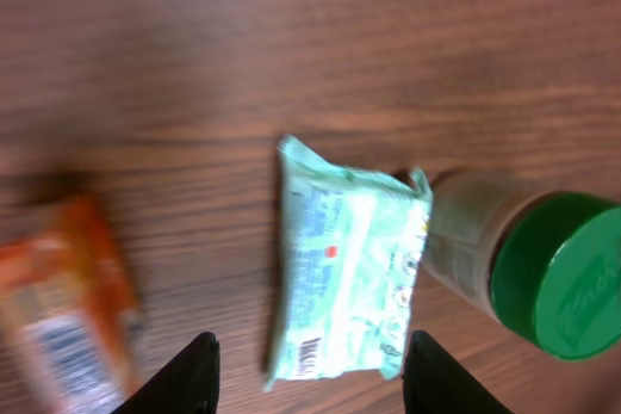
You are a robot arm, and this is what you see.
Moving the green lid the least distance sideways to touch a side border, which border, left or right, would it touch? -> right
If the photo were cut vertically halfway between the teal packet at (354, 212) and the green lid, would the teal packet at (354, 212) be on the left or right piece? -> left
